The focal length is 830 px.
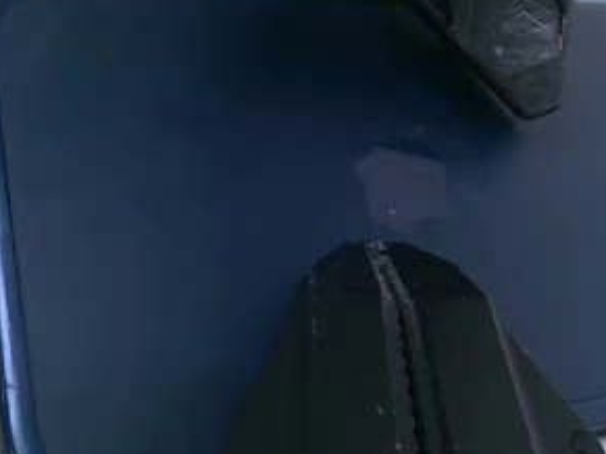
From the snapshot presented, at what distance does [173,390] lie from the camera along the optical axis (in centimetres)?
8.7

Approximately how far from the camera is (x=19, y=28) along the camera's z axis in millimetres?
104

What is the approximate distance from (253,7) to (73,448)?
0.066 m

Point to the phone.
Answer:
[271,259]

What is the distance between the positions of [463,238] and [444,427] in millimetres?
48

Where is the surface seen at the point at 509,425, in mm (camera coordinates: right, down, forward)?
(16, 16, 65)

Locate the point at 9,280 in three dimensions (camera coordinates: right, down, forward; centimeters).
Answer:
(-3.1, 0.6, 8.8)

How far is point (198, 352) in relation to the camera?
3.54 inches

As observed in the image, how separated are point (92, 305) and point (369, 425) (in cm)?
3.8

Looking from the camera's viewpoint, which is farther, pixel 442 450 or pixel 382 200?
pixel 382 200

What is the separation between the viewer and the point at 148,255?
9.4cm

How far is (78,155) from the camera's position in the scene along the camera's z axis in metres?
0.098

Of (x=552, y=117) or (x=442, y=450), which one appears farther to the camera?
(x=552, y=117)

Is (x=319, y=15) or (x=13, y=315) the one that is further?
(x=319, y=15)

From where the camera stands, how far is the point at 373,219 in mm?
106

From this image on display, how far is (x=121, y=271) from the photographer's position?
92mm

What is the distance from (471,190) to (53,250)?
0.184 ft

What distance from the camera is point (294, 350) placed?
7.8cm
